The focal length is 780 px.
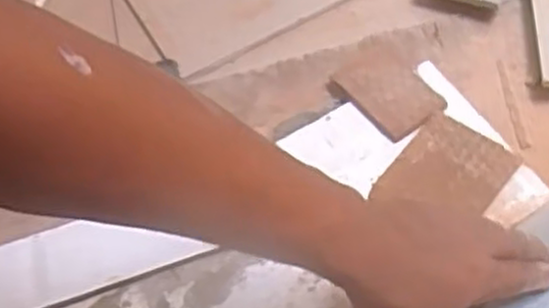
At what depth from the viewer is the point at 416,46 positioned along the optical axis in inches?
26.33

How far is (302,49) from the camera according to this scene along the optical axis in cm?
69.6

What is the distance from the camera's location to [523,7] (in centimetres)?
68.5

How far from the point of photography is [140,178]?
0.328 m

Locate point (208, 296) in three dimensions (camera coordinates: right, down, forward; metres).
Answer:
(-0.045, 0.101, 0.560)

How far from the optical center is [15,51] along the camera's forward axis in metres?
0.283

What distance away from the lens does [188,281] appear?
57.1 centimetres

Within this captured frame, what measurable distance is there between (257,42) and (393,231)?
340mm

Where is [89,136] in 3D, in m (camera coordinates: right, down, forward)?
(-0.067, -0.006, 0.305)

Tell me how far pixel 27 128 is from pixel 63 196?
0.049m

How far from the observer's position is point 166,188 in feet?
1.111

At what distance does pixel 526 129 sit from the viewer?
0.605 meters

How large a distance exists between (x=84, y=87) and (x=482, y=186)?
345mm

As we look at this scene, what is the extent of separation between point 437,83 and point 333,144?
0.103 m

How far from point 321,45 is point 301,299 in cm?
24.7

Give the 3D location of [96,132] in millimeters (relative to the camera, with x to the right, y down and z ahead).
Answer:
(-65, -8, 305)

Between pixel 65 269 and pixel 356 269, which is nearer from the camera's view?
pixel 356 269

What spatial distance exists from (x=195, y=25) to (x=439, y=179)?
0.901 ft

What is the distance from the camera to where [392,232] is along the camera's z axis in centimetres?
40.9
